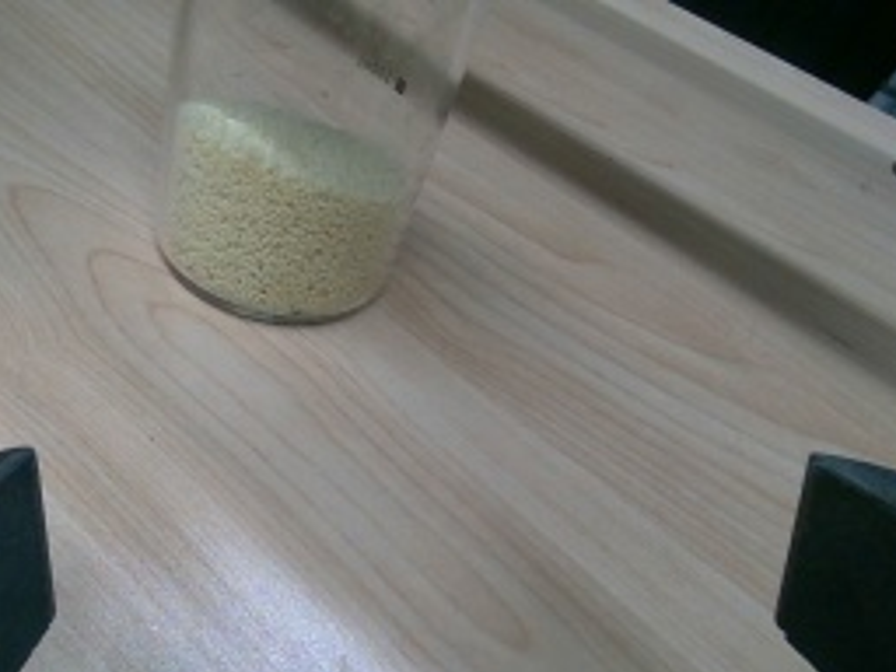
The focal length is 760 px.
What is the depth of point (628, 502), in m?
0.162
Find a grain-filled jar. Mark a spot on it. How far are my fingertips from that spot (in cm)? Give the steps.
Where the fingertips would meet: at (405, 478), depth: about 11.2 cm
Grain-filled jar: at (313, 78), depth: about 13.3 cm
Ahead = object depth - fingertip depth = 13.3 - 11.2 = 2.1 cm
Right of the fingertips: about -1.4 cm
Down from the fingertips: about -6.9 cm
Straight-line distance = sqrt(ahead^2 + right^2 + down^2) = sqrt(2.1^2 + (-1.4)^2 + (-6.9)^2) = 7.3 cm
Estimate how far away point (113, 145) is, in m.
0.204
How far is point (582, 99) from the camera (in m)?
0.315
